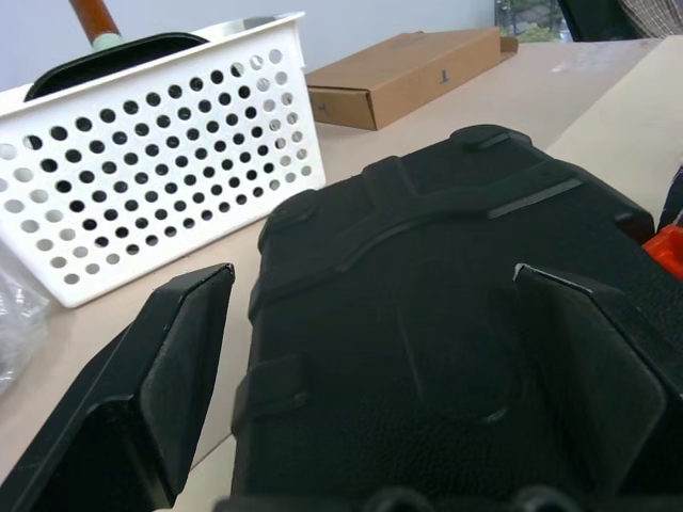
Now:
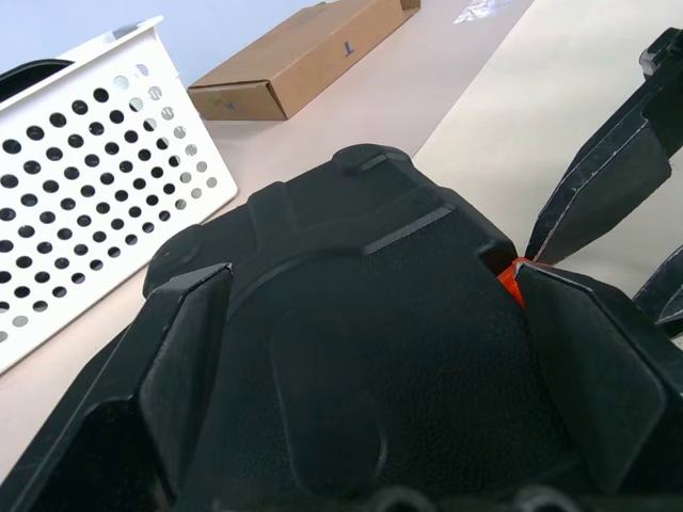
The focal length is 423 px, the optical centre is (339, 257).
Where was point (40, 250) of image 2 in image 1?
[147, 197]
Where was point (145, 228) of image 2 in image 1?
[238, 199]
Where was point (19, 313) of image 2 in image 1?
[114, 251]
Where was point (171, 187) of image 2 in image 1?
[271, 166]
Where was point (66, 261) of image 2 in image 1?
[165, 214]
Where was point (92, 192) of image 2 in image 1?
[204, 155]
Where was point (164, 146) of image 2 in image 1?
[276, 128]
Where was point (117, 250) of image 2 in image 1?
[210, 213]
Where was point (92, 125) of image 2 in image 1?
[222, 94]
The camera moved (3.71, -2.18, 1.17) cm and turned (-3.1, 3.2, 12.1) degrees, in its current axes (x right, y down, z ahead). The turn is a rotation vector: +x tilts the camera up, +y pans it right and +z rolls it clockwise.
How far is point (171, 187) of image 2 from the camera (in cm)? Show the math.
In image 1: (271, 166)
Lens distortion: small
Without the rotation = (271, 166) rotated by (3.1, -3.2, -12.1) degrees = (225, 160)
Shift in x = 225 - 171 = 54 px
Pixels from centre = 225 - 339 = -114 px
Depth = (focal length * move right - pixels from centre * move ahead) / shift = (423 * 3.71 - (-114) * 1.17) / 54 = (1569.33 - (-133.38)) / 54 = 1702.71 / 54 = 31.5 cm
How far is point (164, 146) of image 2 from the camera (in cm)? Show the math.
In image 1: (276, 128)
Lens distortion: small
Without the rotation = (276, 128) rotated by (3.1, -3.2, -12.1) degrees = (221, 120)
Shift in x = 221 - 164 = 57 px
Pixels from centre = 221 - 339 = -118 px
Depth = (focal length * move right - pixels from centre * move ahead) / shift = (423 * 3.71 - (-118) * 1.17) / 57 = (1569.33 - (-138.06)) / 57 = 1707.39 / 57 = 30.0 cm
